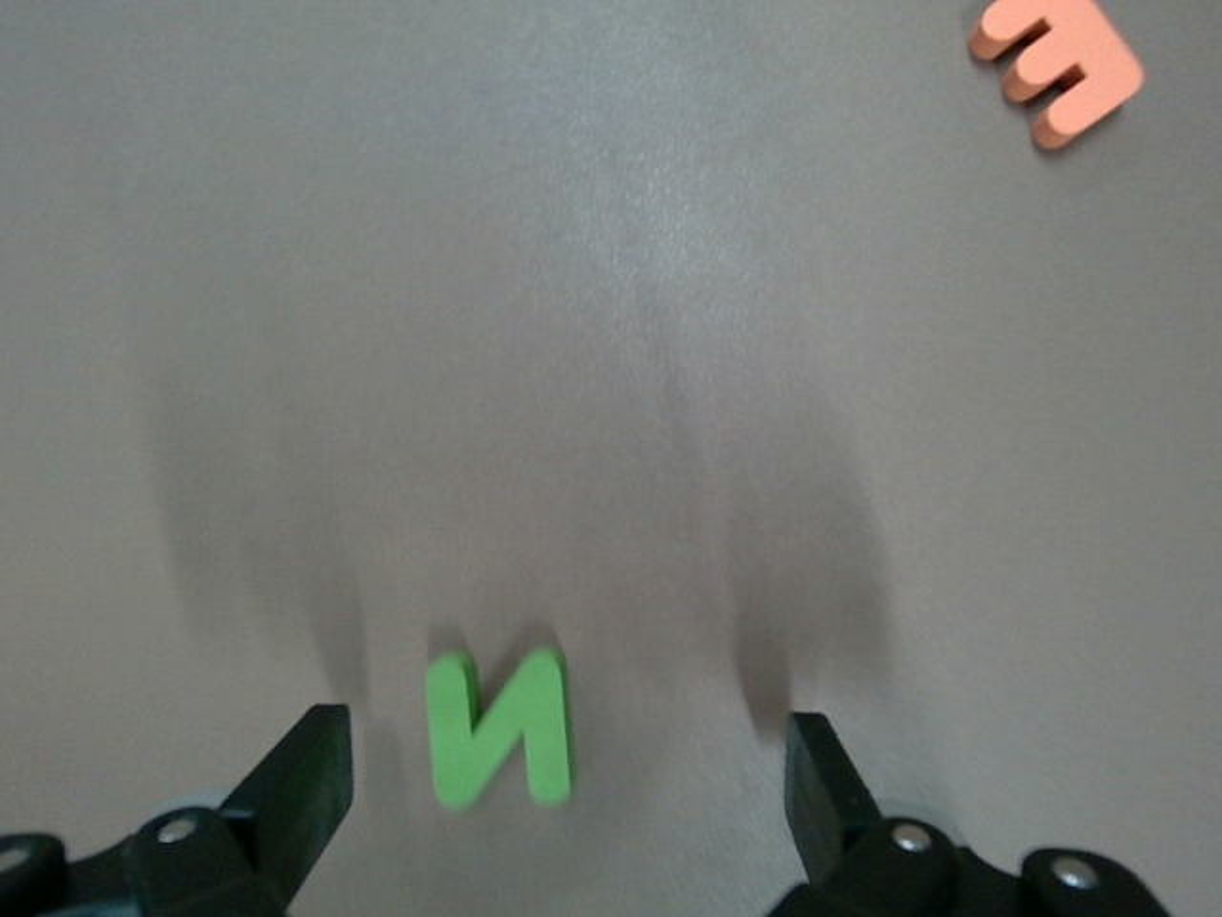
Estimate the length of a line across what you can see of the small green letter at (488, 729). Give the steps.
True size ≈ 3.0 cm
Edge pixels: (430, 733), (567, 725)
Size in the image = √((567 - 430)² + (733 - 725)²) = 137 px
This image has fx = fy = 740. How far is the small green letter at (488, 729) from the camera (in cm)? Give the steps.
Distance = focal length · true size / size in the image = 740 · 3.0 / 137 = 16.2 cm
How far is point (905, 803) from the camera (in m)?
0.159
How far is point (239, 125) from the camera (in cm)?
16.8
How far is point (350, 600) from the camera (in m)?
0.168
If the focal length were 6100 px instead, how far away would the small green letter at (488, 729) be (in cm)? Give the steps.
Distance = focal length · true size / size in the image = 6100 · 3.0 / 137 = 133.6 cm
